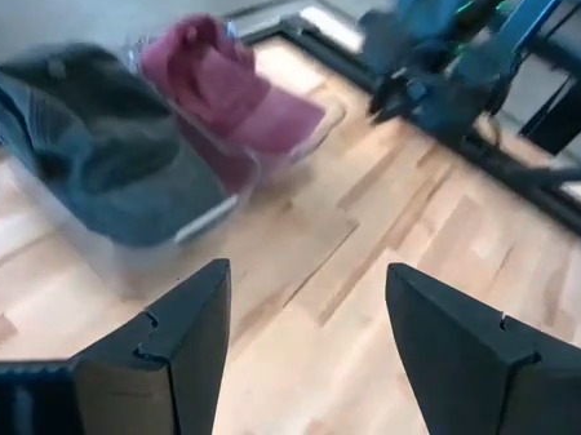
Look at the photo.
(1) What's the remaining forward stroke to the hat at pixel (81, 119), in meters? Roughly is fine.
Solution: 0.27 meters
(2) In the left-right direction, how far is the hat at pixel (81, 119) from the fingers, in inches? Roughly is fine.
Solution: Left: 7 inches
